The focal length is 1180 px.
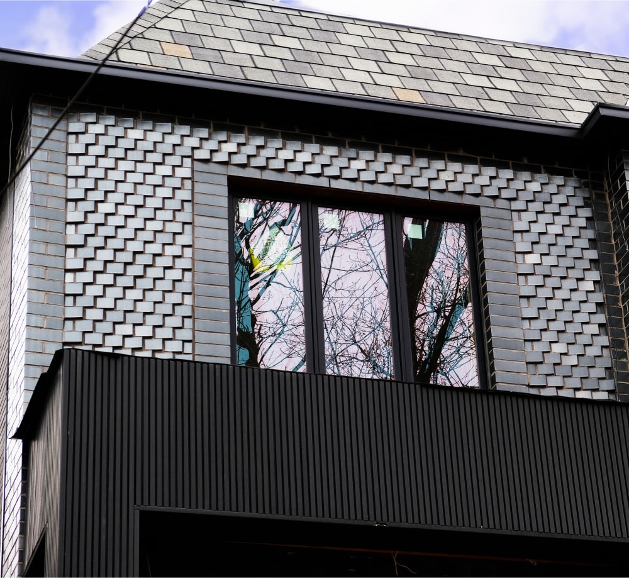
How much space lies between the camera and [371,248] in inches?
435

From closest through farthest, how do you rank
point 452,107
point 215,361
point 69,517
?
point 69,517, point 215,361, point 452,107

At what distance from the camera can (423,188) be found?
11.3 meters

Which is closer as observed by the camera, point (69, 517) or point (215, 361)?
point (69, 517)

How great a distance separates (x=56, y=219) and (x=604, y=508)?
200 inches

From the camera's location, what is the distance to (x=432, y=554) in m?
9.29

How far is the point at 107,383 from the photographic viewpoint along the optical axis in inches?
321

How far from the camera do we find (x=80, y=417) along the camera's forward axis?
7.94 metres

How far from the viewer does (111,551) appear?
7.57m

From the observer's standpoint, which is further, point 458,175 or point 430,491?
point 458,175

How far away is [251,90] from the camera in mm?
10922

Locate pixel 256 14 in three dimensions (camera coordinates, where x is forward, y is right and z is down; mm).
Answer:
(12578, -614, -2924)

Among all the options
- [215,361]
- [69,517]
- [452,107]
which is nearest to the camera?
[69,517]

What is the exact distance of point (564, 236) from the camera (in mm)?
11477

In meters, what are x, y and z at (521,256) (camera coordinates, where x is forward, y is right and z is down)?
(11.25, 1.97, -0.31)

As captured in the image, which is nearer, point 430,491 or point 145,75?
point 430,491

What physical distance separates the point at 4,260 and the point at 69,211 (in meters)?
1.77

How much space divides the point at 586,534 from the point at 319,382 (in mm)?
2371

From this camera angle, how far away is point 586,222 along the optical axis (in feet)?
38.2

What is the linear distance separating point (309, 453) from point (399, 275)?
280 cm

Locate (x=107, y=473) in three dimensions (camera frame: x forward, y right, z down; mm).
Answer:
(7863, -1377, 1232)

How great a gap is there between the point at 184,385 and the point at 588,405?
3.34 m

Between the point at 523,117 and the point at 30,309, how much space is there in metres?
5.42
